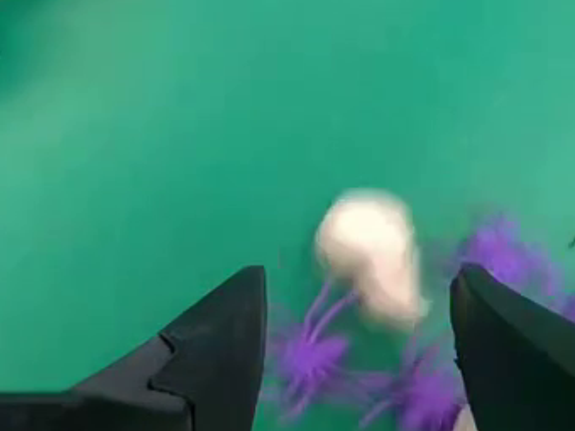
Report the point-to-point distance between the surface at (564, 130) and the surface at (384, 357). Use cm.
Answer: 8.9 cm
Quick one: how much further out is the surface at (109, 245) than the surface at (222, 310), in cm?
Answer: 6.2 cm
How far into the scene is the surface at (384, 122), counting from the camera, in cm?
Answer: 16.3 cm
